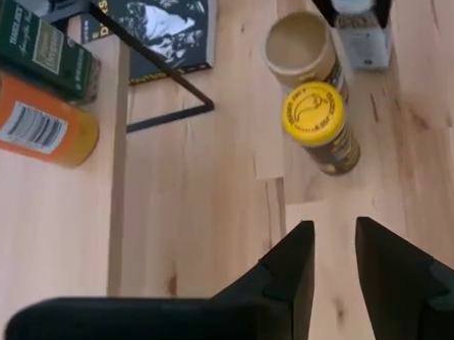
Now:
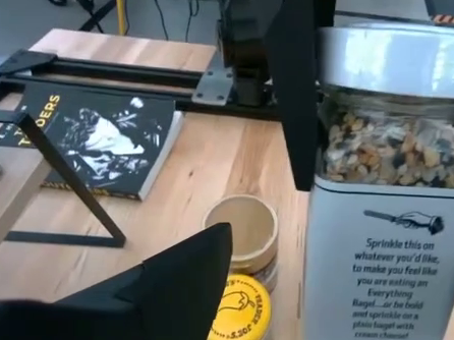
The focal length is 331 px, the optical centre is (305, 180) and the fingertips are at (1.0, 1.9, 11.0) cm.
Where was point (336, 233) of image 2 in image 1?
out of view
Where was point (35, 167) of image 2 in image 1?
[118, 50]
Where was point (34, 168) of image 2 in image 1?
[118, 52]
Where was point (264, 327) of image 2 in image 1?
[340, 115]
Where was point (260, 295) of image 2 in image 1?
[329, 93]
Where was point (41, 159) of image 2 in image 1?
[119, 40]
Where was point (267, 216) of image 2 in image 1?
[316, 26]
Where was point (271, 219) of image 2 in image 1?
[320, 27]
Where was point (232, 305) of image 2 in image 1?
[309, 106]
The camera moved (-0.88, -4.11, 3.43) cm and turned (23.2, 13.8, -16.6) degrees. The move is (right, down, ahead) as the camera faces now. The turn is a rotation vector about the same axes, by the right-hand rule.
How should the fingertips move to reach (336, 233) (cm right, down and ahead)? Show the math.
Match in image 1: out of view, so can't triangulate
Estimated depth ~ 7.8 cm
Right of the camera = (x - centre x) * depth / focal length = (336 - 305) * 7.8 / 331 = 0.7 cm
Down from the camera = (y - centre y) * depth / focal length = (233 - 180) * 7.8 / 331 = 1.2 cm
Offset = (right, down, depth) - fingertips = (0.7, 1.2, 7.8) - (1.0, 1.9, 11.0) = (-0.3, -0.7, -3.2) cm
Between the fingers? maybe
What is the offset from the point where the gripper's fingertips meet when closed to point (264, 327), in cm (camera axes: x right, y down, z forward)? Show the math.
Match in image 1: (340, 115)
Lens distortion: small
Corrected for the turn = (340, 115) rotated by (-23.2, -13.8, 16.6) degrees = (257, 251)
Parallax in y = 251 - 327 = -76 px
Pixels from centre = 251 - 180 = 71 px
Depth = (focal length * move down - pixels from centre * move ahead) / parallax = (331 * (-4.11) - 71 * 3.43) / (-76) = (-1360.41 - 243.53) / (-76) = -1603.94 / (-76) = 21.1 cm
Right of the camera = (x - centre x) * depth / focal length = (264 - 305) * 21.1 / 331 = -2.6 cm
Down from the camera = (y - centre y) * depth / focal length = (327 - 180) * 21.1 / 331 = 9.4 cm
Offset = (right, down, depth) - fingertips = (-2.6, 9.4, 21.1) - (1.0, 1.9, 11.0) = (-3.6, 7.5, 10.1) cm
Between the fingers? no
